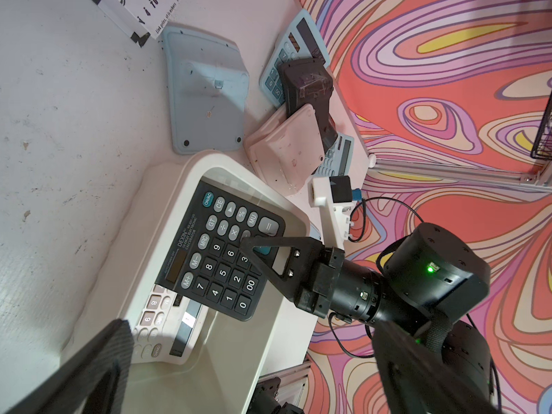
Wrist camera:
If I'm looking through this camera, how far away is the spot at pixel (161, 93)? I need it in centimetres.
28.1 centimetres
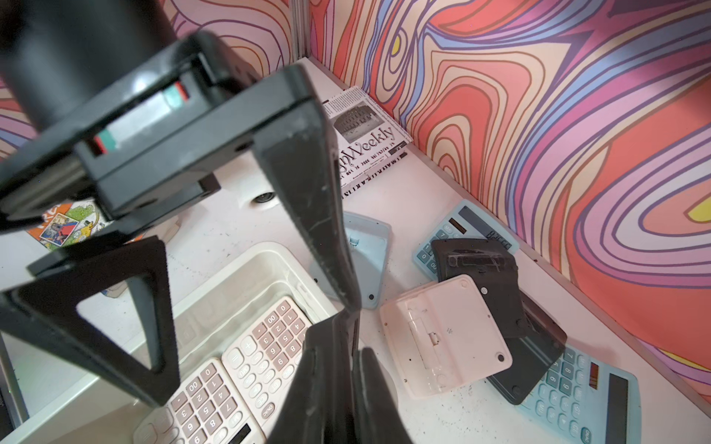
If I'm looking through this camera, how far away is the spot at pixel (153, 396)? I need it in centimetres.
11.6 centimetres
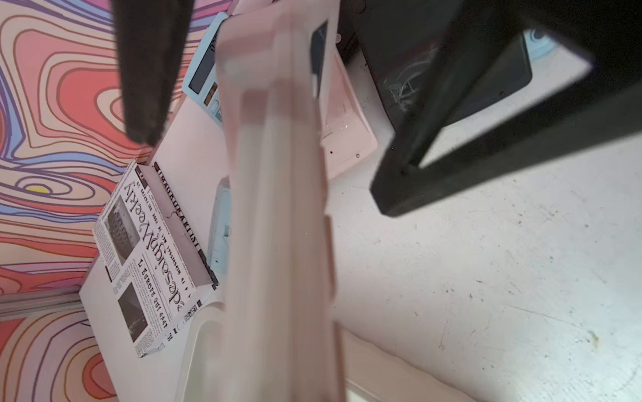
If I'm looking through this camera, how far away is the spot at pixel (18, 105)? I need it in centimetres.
39.8 centimetres
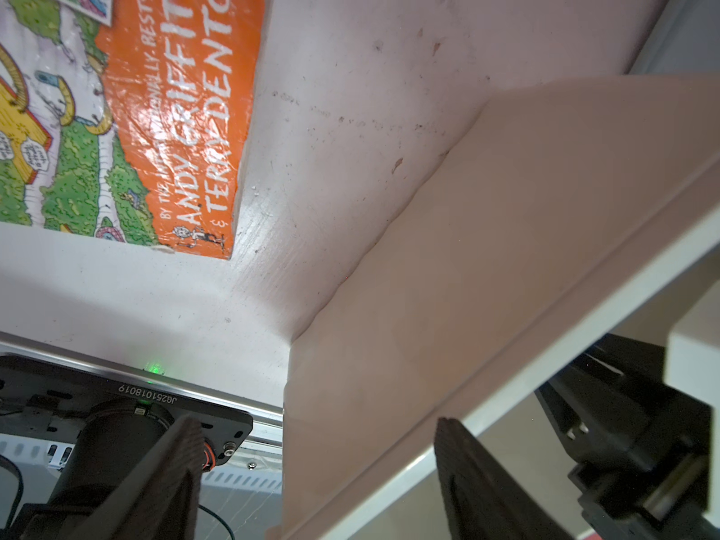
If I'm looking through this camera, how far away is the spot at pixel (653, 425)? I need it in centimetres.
16.7 centimetres
